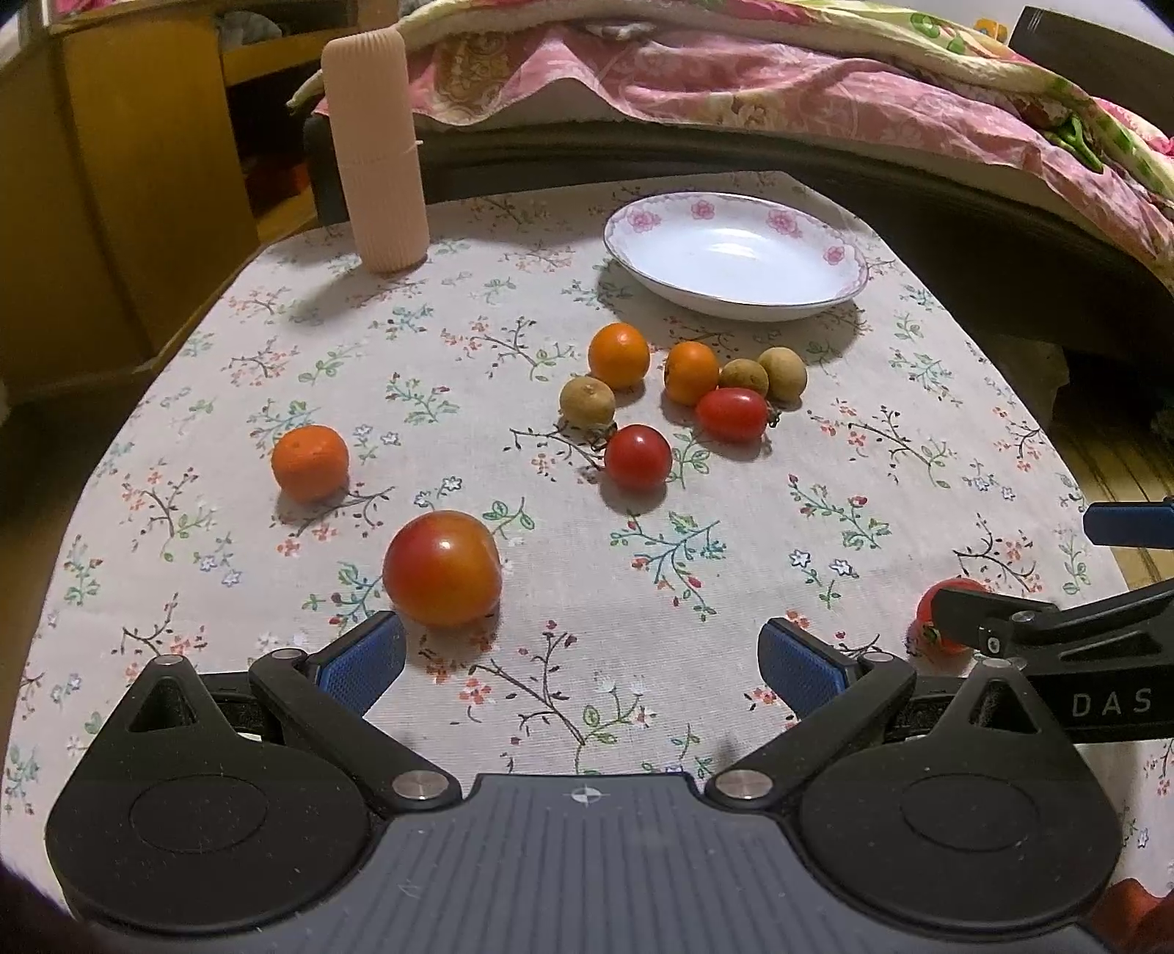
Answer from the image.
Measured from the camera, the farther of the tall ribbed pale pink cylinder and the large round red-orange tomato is the tall ribbed pale pink cylinder.
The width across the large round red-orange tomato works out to 4 cm.
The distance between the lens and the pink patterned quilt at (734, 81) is 35 cm.
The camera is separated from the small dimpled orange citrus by 21 cm.
